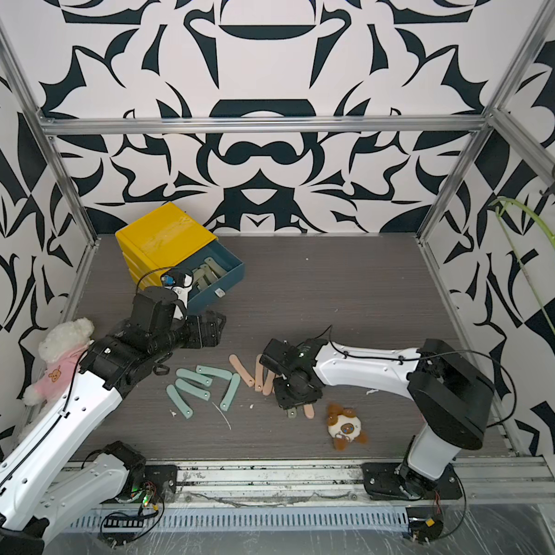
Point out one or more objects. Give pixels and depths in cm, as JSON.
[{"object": "brown white plush puppy", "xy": [344, 424], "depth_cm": 80.4}, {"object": "mint folding knife top", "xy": [225, 375], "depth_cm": 90.8}, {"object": "mint folding knife", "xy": [182, 373], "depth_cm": 90.7}, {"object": "mint folding knife", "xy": [230, 392], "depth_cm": 87.9}, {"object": "mint folding knife", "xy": [187, 412], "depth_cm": 84.7}]
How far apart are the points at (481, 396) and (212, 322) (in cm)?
43.0
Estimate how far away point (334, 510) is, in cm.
72.9
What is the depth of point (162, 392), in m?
0.880
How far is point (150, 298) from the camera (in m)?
0.538
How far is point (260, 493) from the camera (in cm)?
74.8
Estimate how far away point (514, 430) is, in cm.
87.3
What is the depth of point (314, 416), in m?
0.845
